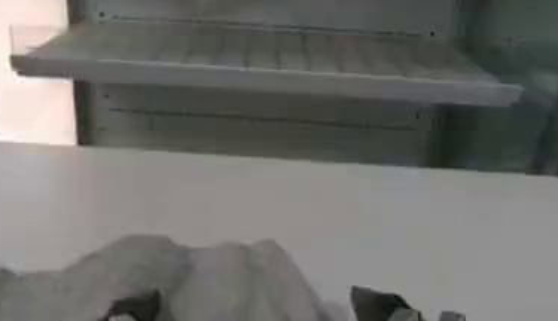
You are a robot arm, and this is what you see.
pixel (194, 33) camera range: 109.0 cm
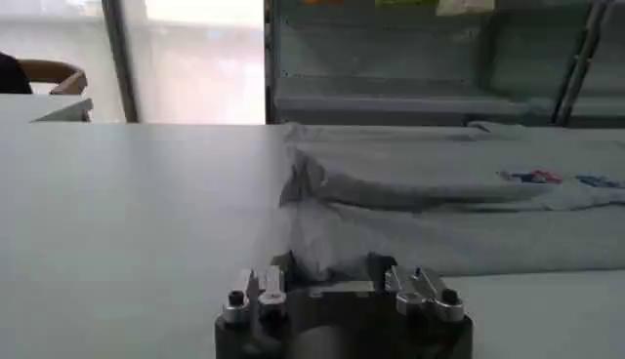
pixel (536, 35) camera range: 112.0 cm
